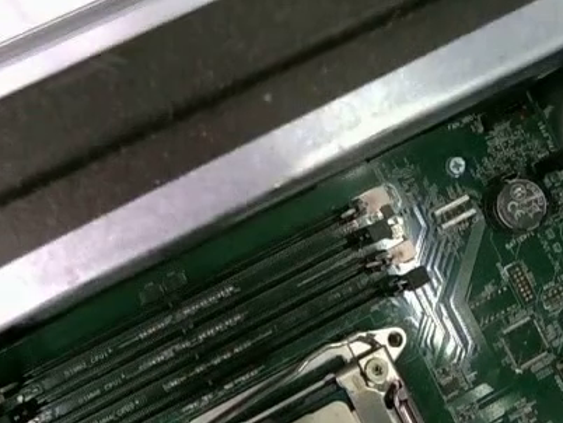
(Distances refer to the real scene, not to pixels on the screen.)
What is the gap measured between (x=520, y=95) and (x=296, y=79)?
0.641 ft

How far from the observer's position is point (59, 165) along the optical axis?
1.96 inches

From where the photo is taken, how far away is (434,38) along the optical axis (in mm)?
57

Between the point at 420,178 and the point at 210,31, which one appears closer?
the point at 210,31

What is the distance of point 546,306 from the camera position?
0.214 metres

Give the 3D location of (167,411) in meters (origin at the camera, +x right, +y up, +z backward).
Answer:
(-0.040, -0.070, -0.189)

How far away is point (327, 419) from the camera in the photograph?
18.8cm

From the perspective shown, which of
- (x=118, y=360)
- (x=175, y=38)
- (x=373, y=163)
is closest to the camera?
(x=175, y=38)

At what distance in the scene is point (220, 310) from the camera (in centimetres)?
19.5

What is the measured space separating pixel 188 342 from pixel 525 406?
0.130m

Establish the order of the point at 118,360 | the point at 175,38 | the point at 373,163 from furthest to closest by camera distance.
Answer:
the point at 373,163 > the point at 118,360 > the point at 175,38

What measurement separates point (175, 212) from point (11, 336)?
16.3 cm

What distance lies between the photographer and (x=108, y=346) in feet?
0.619

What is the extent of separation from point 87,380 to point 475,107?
176mm

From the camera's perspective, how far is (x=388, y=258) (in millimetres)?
200

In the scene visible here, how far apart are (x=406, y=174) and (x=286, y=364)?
84 millimetres

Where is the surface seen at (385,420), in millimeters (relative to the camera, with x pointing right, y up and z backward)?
(37, -74, -192)

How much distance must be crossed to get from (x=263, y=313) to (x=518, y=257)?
10.1 cm

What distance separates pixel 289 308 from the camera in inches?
7.82

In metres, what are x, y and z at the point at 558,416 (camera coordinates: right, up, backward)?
(0.107, -0.079, -0.208)

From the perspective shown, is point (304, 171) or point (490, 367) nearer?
point (304, 171)

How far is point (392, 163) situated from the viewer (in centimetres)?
21.3

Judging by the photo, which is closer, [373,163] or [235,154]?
[235,154]
